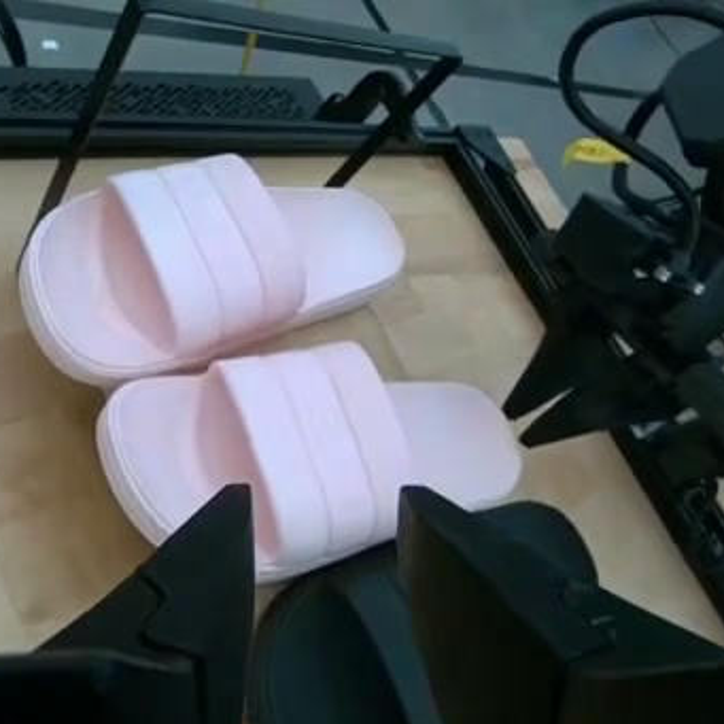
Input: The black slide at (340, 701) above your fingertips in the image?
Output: No.
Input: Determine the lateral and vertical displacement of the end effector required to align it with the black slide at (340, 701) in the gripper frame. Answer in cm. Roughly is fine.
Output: Right: 2 centimetres, then down: 16 centimetres.
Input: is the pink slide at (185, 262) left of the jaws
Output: Yes.
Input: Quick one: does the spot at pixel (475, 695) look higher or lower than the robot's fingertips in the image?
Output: Lower.
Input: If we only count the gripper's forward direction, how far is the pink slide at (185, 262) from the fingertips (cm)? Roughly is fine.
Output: About 21 centimetres.
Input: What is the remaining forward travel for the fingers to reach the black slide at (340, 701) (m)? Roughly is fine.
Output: About 0.12 metres.
